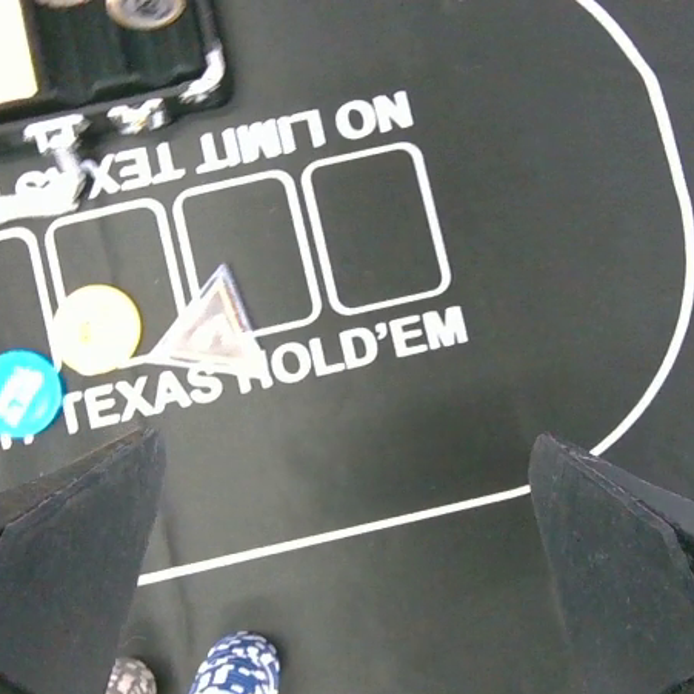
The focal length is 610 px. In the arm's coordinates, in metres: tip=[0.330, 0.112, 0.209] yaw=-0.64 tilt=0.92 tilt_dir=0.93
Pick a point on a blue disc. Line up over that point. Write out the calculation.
Blue disc: at (17, 388)
Going straight down, the gripper lands at: (351, 416)
Gap right in the picture ~ -0.196 m
Gap up in the picture ~ 0.015 m
Picture right, in the arm's axes = (cos(yaw), sin(yaw)) = (cos(-0.64), sin(-0.64)) = (0.802, -0.597)
Picture up, in the arm's axes = (-sin(yaw), cos(yaw)) = (0.597, 0.802)
Move = gap right * picture right + gap up * picture up = -0.196 * (0.802, -0.597) + 0.015 * (0.597, 0.802) = (-0.148, 0.129) m
Goal = tip + move = (0.330, 0.112) + (-0.148, 0.129) = (0.182, 0.241) m
Length of the move = sqrt((-0.148)**2 + 0.129**2) = 0.196 m
Already lined up (within 0.02 m)? 0.196 >= 0.02, so no
